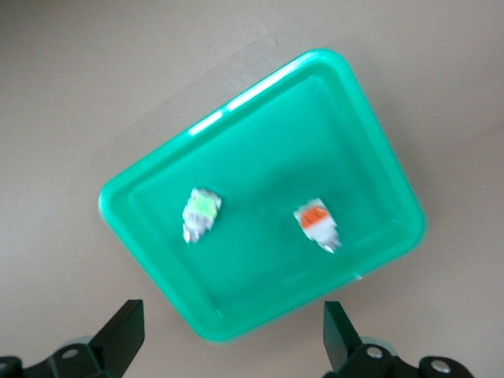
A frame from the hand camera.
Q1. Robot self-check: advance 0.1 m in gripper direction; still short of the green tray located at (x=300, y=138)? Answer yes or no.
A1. Yes.

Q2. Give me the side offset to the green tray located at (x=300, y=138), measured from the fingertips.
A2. Something like 6.5 cm right.

